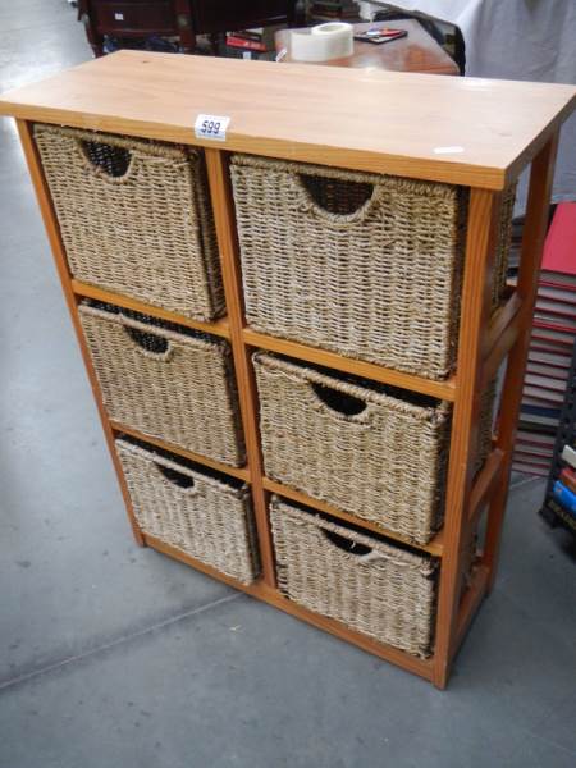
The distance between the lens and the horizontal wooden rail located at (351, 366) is 1.28 m.
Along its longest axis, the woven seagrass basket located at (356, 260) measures 0.30 m.
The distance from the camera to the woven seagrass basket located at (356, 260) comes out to 1.20 m.
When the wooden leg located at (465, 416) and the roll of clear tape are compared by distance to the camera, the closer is the wooden leg.
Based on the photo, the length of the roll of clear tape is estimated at 0.11 m.
